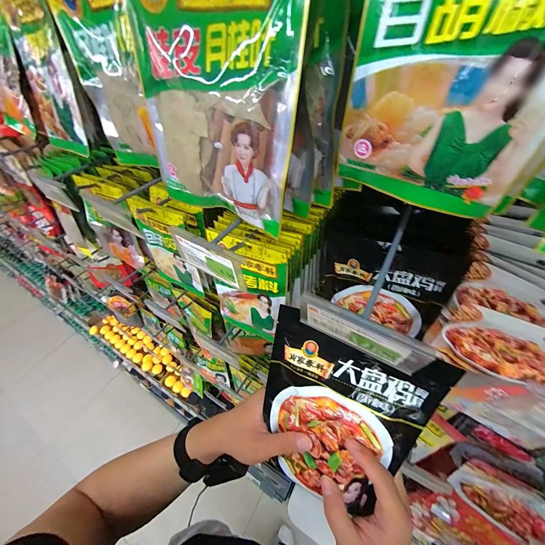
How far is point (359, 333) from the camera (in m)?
0.20
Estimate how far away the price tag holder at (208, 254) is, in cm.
26.5
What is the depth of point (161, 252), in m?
0.42
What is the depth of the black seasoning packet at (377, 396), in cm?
25.5
